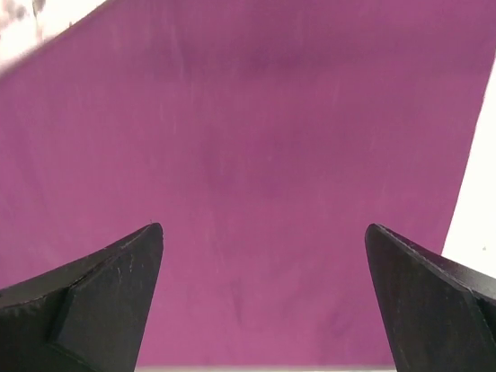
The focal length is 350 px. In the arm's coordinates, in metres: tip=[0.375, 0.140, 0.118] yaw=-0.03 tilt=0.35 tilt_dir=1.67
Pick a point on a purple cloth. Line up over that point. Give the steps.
Purple cloth: at (269, 129)
Where the gripper would land: (272, 137)
Offset right in the picture ~ -0.002 m
Offset up in the picture ~ 0.005 m
Picture right, in the arm's axes = (cos(yaw), sin(yaw)) = (cos(-0.03), sin(-0.03)) = (1.000, -0.030)
Picture up, in the arm's axes = (-sin(yaw), cos(yaw)) = (0.030, 1.000)
Move = offset right * picture right + offset up * picture up = -0.002 * (1.000, -0.030) + 0.005 * (0.030, 1.000) = (-0.002, 0.005) m
New position = tip + move = (0.375, 0.140) + (-0.002, 0.005) = (0.373, 0.145) m
Length of the move = sqrt((-0.002)**2 + 0.005**2) = 0.005 m
Lined up to begin with (within 0.02 m)? 0.005 < 0.02, so yes
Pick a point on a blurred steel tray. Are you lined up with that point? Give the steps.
Blurred steel tray: at (26, 8)
Where the gripper would land: (272, 137)
Offset right in the picture ~ -0.138 m
Offset up in the picture ~ 0.080 m
Picture right, in the arm's axes = (cos(yaw), sin(yaw)) = (cos(-0.03), sin(-0.03)) = (1.000, -0.030)
Picture up, in the arm's axes = (-sin(yaw), cos(yaw)) = (0.030, 1.000)
Move = offset right * picture right + offset up * picture up = -0.138 * (1.000, -0.030) + 0.080 * (0.030, 1.000) = (-0.136, 0.084) m
New position = tip + move = (0.375, 0.140) + (-0.136, 0.084) = (0.239, 0.224) m
Length of the move = sqrt((-0.136)**2 + 0.084**2) = 0.160 m
Lined up (within 0.02 m)? 0.160 >= 0.02, so no
